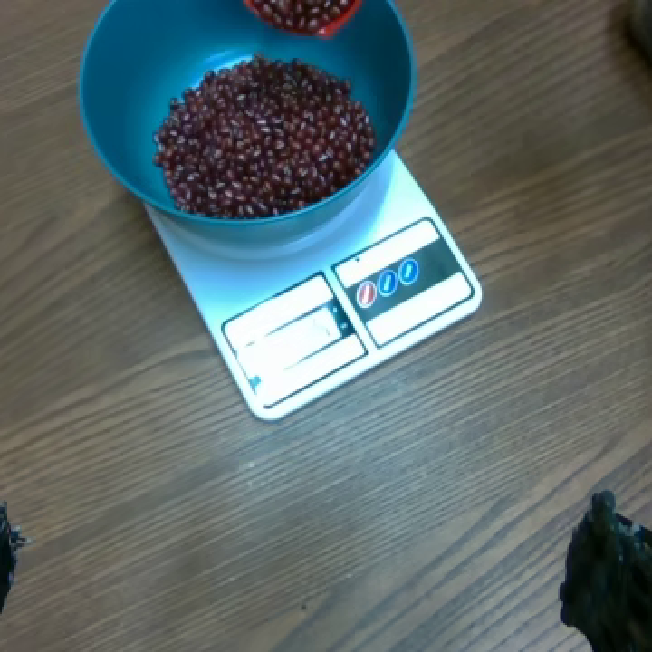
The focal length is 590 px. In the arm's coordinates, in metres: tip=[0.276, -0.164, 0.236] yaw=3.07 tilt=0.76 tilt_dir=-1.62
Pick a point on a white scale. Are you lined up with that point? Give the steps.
White scale: at (319, 301)
Going straight down, the gripper lands at: (305, 521)
Error right in the picture ≈ 0.008 m
Error up in the picture ≈ 0.122 m
Picture right, in the arm's axes = (cos(yaw), sin(yaw)) = (cos(3.07), sin(3.07)) = (-0.997, 0.072)
Picture up, in the arm's axes = (-sin(yaw), cos(yaw)) = (-0.072, -0.997)
Move = error right × picture right + error up × picture up = 0.008 × (-0.997, 0.072) + 0.122 × (-0.072, -0.997) = (-0.017, -0.121) m
Goal = tip + move = (0.276, -0.164) + (-0.017, -0.121) = (0.259, -0.285) m
Length of the move = √((-0.017)² + (-0.121)²) = 0.122 m
Lined up (within 0.02 m)? 0.122 ≥ 0.02, so no
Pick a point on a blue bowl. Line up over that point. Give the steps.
Blue bowl: at (162, 42)
Going straight down, the gripper lands at: (305, 521)
Error right in the picture ≈ -0.082 m
Error up in the picture ≈ 0.260 m
Picture right, in the arm's axes = (cos(yaw), sin(yaw)) = (cos(3.07), sin(3.07)) = (-0.997, 0.072)
Picture up, in the arm's axes = (-sin(yaw), cos(yaw)) = (-0.072, -0.997)
Move = error right × picture right + error up × picture up = -0.082 × (-0.997, 0.072) + 0.260 × (-0.072, -0.997) = (0.063, -0.265) m
Goal = tip + move = (0.276, -0.164) + (0.063, -0.265) = (0.339, -0.429) m
Length of the move = √(0.063² + (-0.265)²) = 0.272 m
Lined up before moving (within 0.02 m)? 0.272 ≥ 0.02, so no
